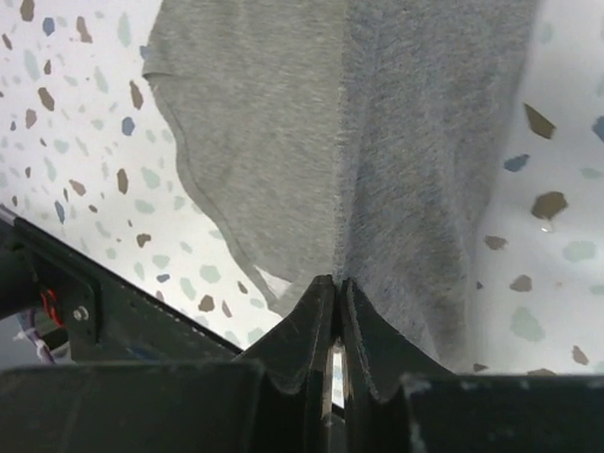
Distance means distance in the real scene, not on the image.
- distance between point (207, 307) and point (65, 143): 180mm
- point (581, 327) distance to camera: 212mm
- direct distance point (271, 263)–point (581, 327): 183mm
